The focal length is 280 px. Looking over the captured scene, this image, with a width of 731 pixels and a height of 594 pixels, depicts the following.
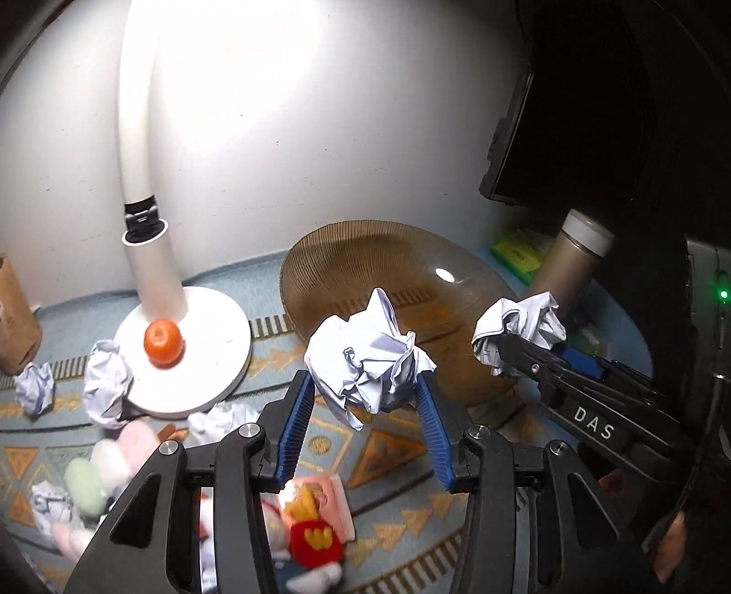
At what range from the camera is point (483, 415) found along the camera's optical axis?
0.260m

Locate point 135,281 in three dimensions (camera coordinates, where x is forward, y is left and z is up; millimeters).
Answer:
(196, 209, 22)

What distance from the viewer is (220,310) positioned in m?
0.269

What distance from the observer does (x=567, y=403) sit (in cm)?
9.4

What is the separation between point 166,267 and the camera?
0.206m

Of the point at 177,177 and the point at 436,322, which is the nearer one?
the point at 177,177

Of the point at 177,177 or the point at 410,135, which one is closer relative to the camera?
the point at 177,177

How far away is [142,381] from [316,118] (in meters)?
0.311

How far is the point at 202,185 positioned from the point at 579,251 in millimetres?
416

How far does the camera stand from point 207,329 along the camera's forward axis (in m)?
0.248

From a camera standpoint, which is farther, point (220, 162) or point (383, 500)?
point (220, 162)

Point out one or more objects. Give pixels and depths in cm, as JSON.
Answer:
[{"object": "amber bowl", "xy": [365, 260], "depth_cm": 37.3}, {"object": "paper ball", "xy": [365, 360], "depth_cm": 10.4}, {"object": "patterned desk", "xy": [397, 452], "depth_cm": 21.9}, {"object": "orange", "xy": [163, 343], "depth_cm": 19.5}]

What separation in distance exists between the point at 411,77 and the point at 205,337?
367mm

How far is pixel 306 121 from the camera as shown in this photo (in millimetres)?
246

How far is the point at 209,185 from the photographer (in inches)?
9.62

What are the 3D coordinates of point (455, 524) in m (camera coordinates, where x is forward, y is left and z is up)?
(0.172, -0.078, -0.183)

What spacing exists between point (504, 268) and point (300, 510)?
0.538 meters

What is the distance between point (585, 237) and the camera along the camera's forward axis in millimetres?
231
